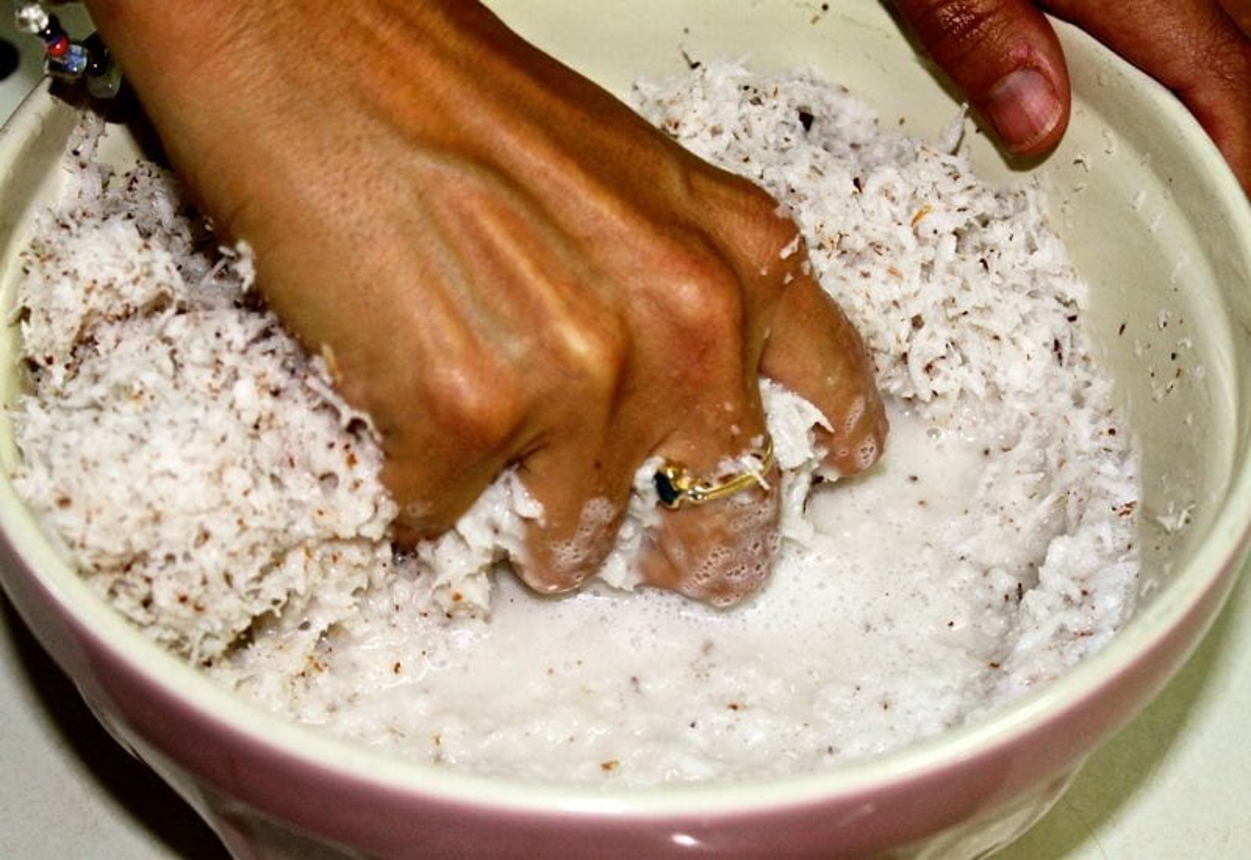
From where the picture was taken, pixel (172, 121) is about 36 centimetres away.
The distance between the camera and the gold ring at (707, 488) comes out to 38 centimetres.
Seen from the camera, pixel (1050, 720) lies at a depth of 33 centimetres.
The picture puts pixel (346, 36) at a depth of 36 centimetres.
